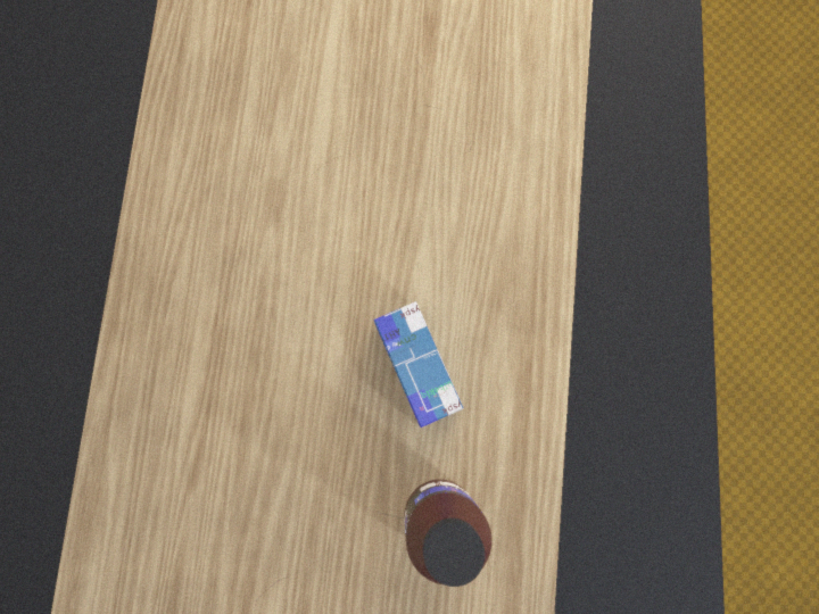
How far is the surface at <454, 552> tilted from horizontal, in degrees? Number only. 0
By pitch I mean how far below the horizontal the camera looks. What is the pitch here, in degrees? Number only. 81
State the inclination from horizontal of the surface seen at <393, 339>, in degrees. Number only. 0
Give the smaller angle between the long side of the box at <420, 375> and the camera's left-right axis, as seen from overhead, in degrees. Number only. 66
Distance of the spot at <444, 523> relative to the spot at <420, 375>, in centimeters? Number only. 11
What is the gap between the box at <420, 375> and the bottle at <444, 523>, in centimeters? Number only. 4
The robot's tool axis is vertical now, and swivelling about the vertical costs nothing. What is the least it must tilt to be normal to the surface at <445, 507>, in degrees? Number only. 65
